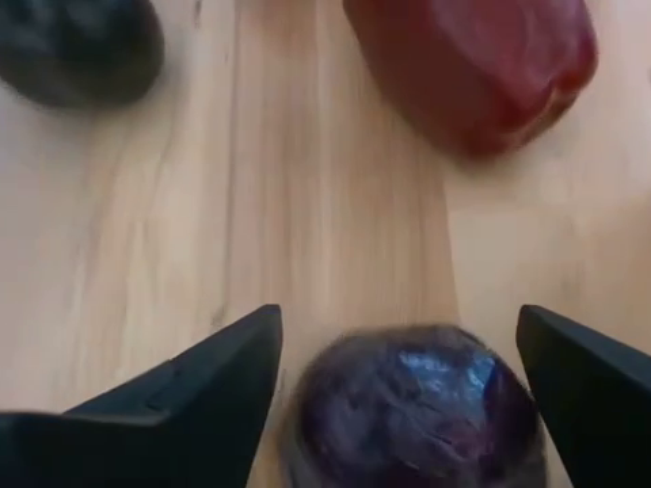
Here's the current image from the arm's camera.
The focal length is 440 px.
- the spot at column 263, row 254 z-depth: 151 mm
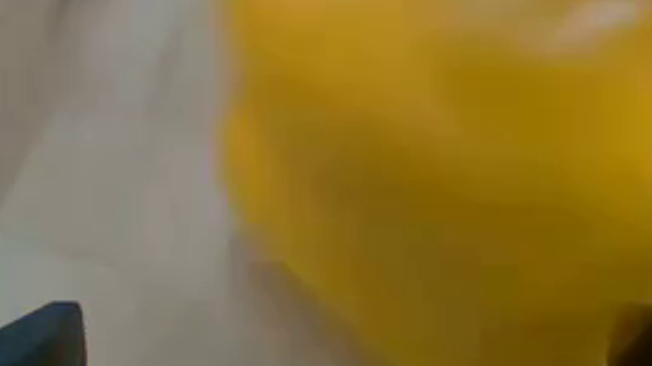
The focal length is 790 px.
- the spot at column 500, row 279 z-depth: 88 mm
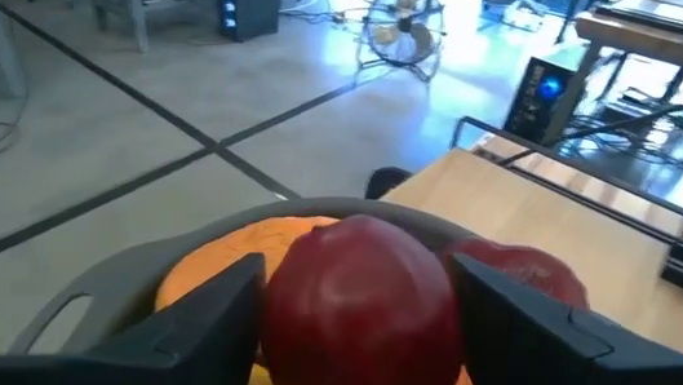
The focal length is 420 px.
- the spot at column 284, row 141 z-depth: 2286 mm
